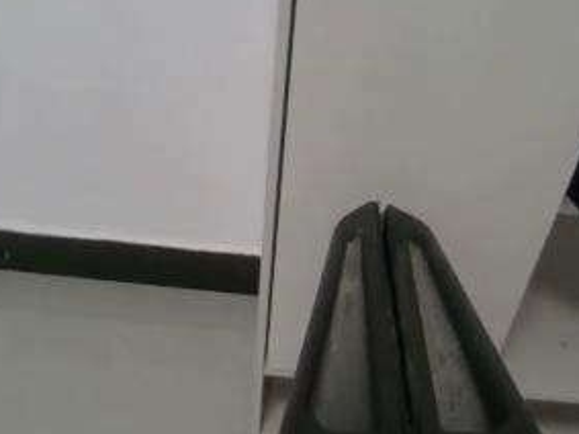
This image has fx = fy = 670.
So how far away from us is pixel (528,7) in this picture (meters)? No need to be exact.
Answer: 0.42 m
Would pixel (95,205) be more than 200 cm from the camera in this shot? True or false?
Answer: False
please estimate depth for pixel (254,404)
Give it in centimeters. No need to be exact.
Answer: 67 cm
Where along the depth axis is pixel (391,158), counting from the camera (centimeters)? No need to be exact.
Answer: 49 cm
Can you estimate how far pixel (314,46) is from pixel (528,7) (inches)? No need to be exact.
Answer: 5 in
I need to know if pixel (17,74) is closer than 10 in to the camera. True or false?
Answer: False
